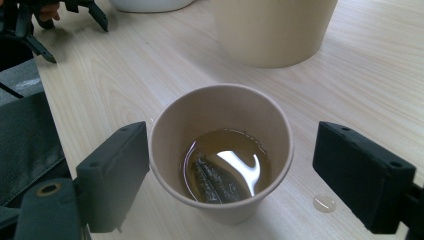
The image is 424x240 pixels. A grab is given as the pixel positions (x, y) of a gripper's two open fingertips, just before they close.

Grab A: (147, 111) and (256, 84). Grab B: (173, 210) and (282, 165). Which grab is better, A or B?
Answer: B

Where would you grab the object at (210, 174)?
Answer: [[171, 197], [280, 163]]

